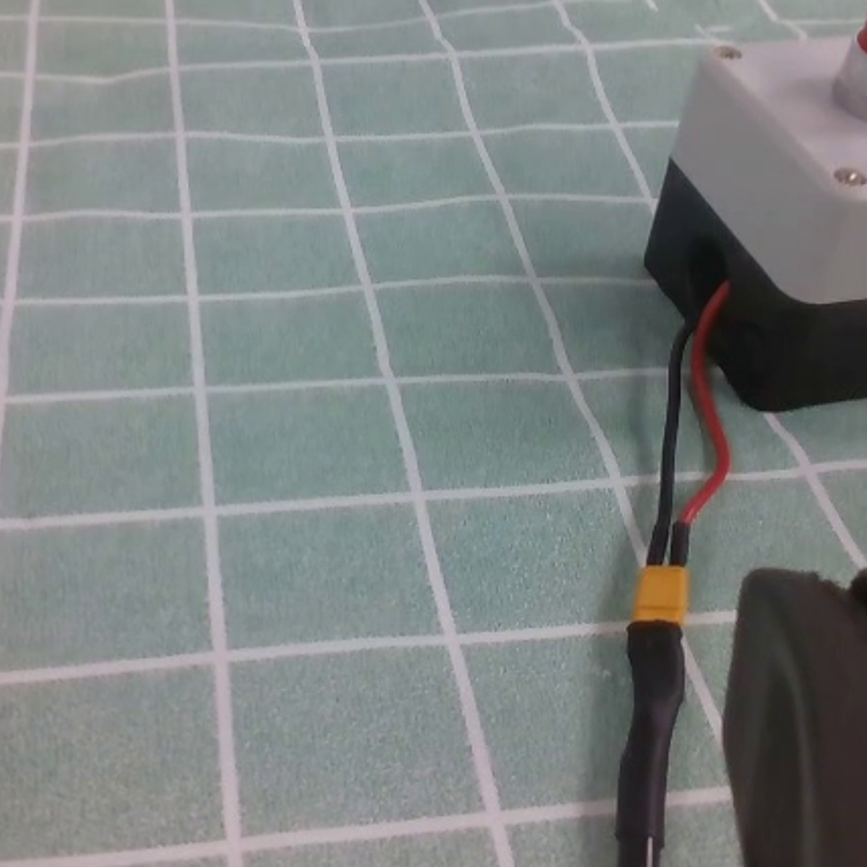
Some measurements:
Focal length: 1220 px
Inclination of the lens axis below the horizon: 44°
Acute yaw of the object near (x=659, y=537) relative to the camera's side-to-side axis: 78°
